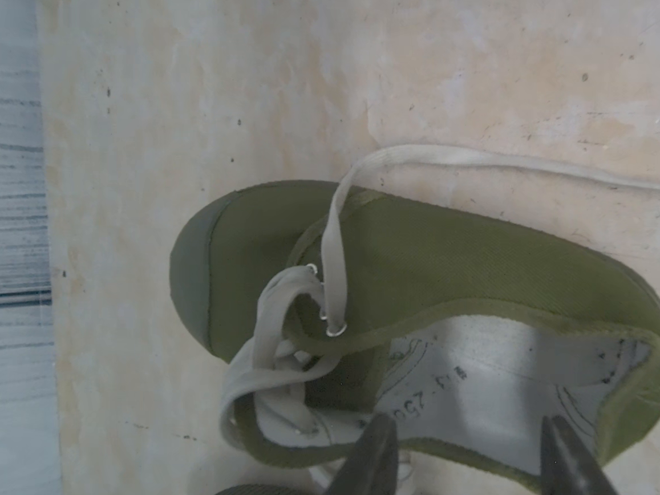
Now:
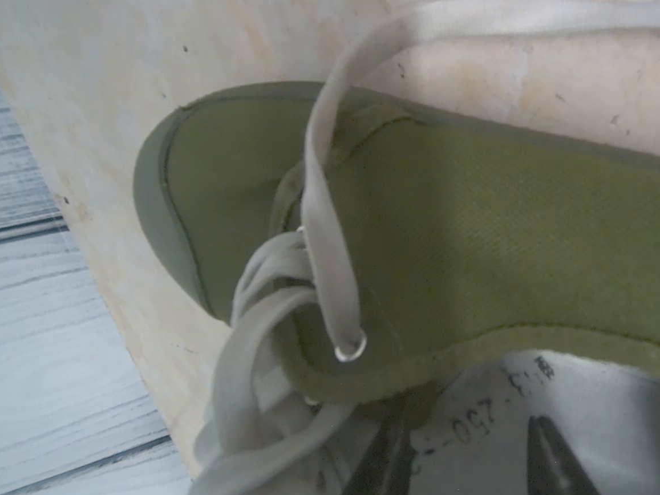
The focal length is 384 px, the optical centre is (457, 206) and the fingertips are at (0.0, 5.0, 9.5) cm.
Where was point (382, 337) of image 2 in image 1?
[357, 322]
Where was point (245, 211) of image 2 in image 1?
[256, 263]
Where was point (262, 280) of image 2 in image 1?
[284, 282]
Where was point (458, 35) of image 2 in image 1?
[417, 162]
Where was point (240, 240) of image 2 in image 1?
[247, 283]
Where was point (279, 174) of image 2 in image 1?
[302, 228]
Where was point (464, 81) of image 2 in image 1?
[419, 189]
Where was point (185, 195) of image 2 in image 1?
[219, 249]
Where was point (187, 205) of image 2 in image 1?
[218, 257]
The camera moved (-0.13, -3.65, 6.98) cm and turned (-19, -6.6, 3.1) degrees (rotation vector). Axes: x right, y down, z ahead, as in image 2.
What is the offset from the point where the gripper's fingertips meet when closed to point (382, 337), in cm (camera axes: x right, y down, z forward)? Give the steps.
Match in image 1: (357, 322)
Lens distortion: small
Corrected for the turn = (357, 322) rotated by (19, 6.6, -3.1) degrees = (409, 194)
Disparity in y = 194 - 337 = -143 px
Pixels from centre = 194 - 206 = -12 px
Depth = (focal length × move down - pixels from centre × move ahead) / disparity = (384 × (-3.65) - (-12) × 6.98) / (-143) = (-1401.6 - (-83.76)) / (-143) = -1317.84 / (-143) = 9.2 cm
Right of the camera ≈ -1.8 cm
Down from the camera ≈ 2.9 cm
Offset = (right, down, depth) - fingertips = (-1.8, 2.9, 9.2) - (0.0, 5.0, 9.5) = (-1.8, -2.1, -0.3) cm
If I closed now, would that point be between the fingertips? no
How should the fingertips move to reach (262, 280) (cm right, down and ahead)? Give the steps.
Match in image 1: (284, 282)
Lens distortion: small
Corrected for the turn = (284, 282) rotated by (19, 6.6, -3.1) degrees = (338, 160)
Disparity in y = 160 - 280 = -120 px
Pixels from centre = 160 - 206 = -46 px
Depth = (focal length × move down - pixels from centre × move ahead) / disparity = (384 × (-3.65) - (-46) × 6.98) / (-120) = (-1401.6 - (-321.08)) / (-120) = -1080.52 / (-120) = 9.0 cm
Right of the camera = (x - centre x) × depth / focal length = (262 - 457) × 9.0 / 384 = -4.6 cm
Down from the camera = (y - centre y) × depth / focal length = (280 - 206) × 9.0 / 384 = 1.7 cm
Offset = (right, down, depth) - fingertips = (-4.6, 1.7, 9.0) - (0.0, 5.0, 9.5) = (-4.6, -3.3, -0.5) cm
If I closed now, would that point be between the fingertips? no
